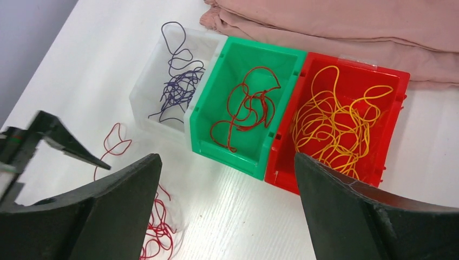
Question: how far in front of the tool tip is the red plastic bin @ (x=360, y=76), along the approach
Tell me briefly.
Answer: 15.7cm or so.

Question: Is the pink cloth @ (x=400, y=33) positioned less than 49cm from the arm's fingertips? True or false?
Answer: true

Question: I need to center on the red plastic bin @ (x=360, y=76). Shift left or right? Tell me briefly.
Answer: Right, I think.

